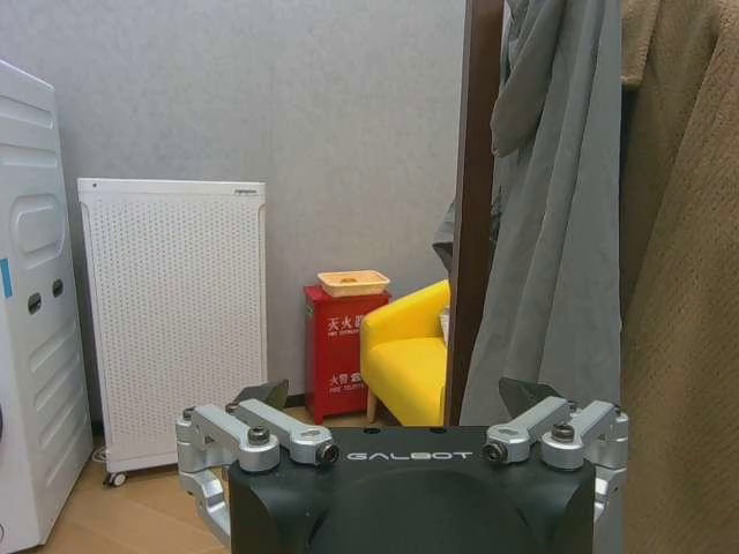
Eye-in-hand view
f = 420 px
**Question:** What's the depth of the spot at (296, 200) in this frame? Round it.
**Answer:** 1.5 m

**Question:** What's the depth of the spot at (288, 88) in this frame? Round it.
**Answer:** 1.5 m

**Question:** how far between the red cabinet located at (335, 352) and the spot at (256, 372)
Round it.
**Answer:** 0.3 m

**Question:** Work out how far the red cabinet located at (335, 352) is from the camera's viewpoint. Round it.
**Answer:** 1.6 m

**Question:** What's the range from the camera to the spot at (202, 384)? Round it.
**Answer:** 1.4 m

**Question:** Does the spot at (256, 372) lie beyond 3.4 m of the camera?
**Answer:** no

**Question:** Depth of the spot at (192, 266) from the viewer? Round it.
**Answer:** 1.3 m

**Question:** If I'm looking through this camera, how far away is the spot at (117, 511)? Round it.
**Answer:** 1.2 m

